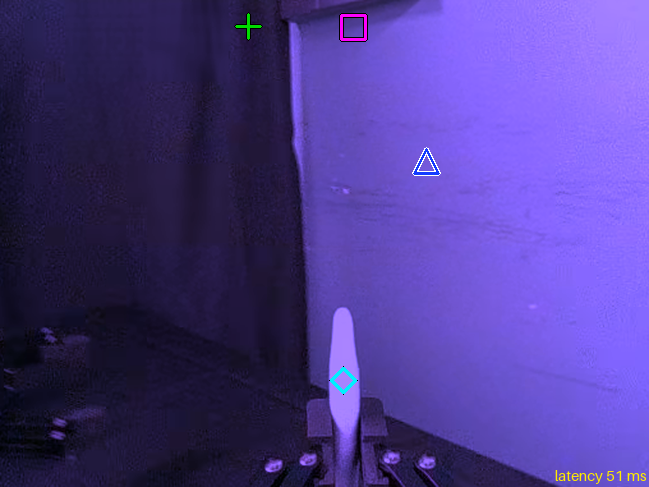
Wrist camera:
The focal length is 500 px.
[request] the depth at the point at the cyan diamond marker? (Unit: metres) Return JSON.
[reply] {"result_m": 0.151}
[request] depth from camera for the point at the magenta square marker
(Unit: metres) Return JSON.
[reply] {"result_m": 0.808}
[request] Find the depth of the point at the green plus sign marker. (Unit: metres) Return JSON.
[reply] {"result_m": 0.847}
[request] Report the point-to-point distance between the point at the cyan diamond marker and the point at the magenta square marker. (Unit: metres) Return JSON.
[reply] {"result_m": 0.767}
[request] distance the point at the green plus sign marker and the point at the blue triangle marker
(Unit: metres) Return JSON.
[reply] {"result_m": 0.386}
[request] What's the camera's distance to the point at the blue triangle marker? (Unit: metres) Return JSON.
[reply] {"result_m": 0.771}
